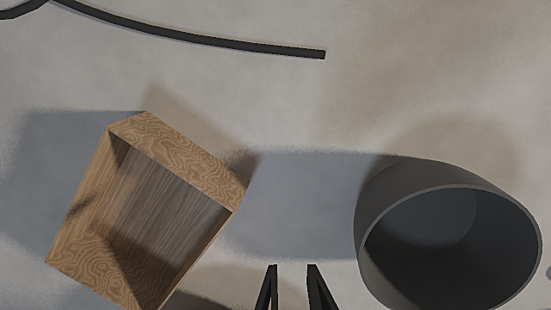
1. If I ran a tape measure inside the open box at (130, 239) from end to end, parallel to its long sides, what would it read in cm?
15 cm
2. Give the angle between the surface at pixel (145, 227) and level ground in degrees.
0°
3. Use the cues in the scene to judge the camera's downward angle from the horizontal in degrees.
68°
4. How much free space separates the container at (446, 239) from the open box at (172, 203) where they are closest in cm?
9 cm
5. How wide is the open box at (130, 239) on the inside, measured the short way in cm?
10 cm
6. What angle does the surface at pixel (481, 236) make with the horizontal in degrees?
79°
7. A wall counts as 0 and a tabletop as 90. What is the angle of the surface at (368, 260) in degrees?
6°
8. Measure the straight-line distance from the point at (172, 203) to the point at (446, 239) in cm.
24 cm
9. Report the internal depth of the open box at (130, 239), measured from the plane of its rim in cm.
5 cm
